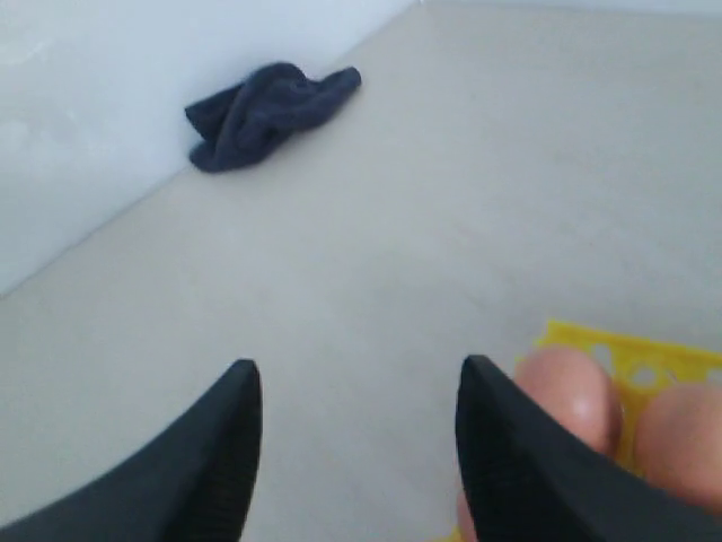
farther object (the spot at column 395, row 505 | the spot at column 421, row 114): the spot at column 421, row 114
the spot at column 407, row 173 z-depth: 48.0 centimetres
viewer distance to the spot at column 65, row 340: 49.3 centimetres
